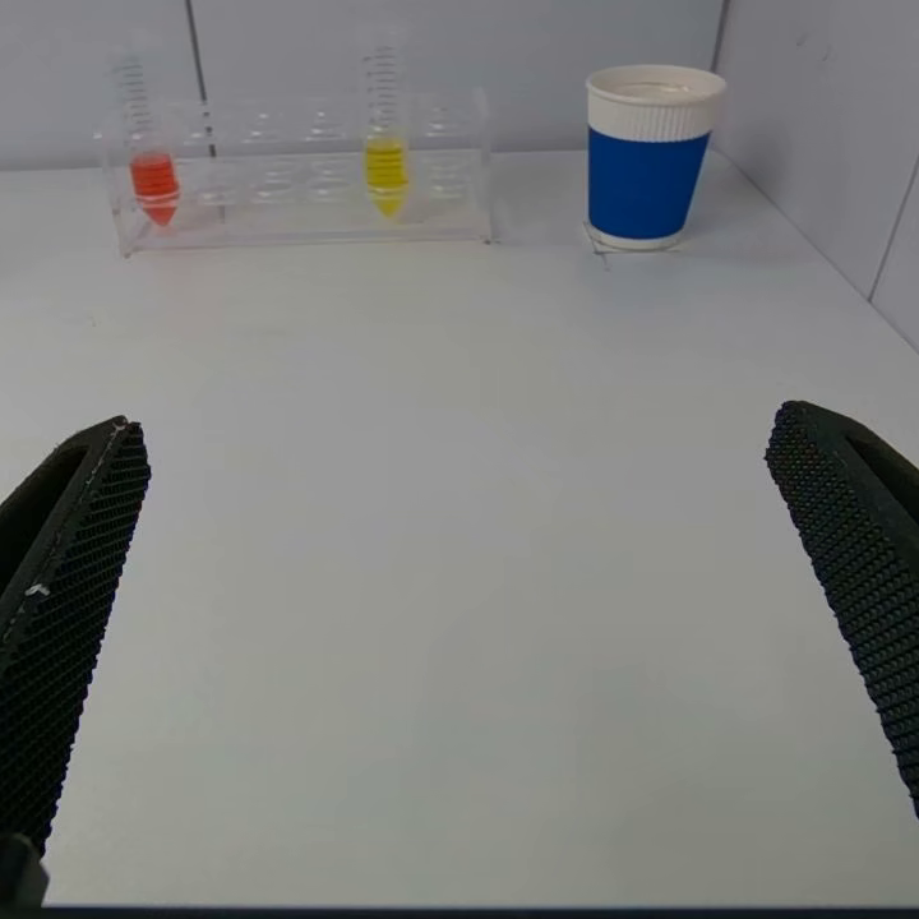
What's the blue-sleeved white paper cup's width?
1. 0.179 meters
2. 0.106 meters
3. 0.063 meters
3.
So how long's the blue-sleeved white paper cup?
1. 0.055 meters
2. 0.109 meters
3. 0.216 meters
2.
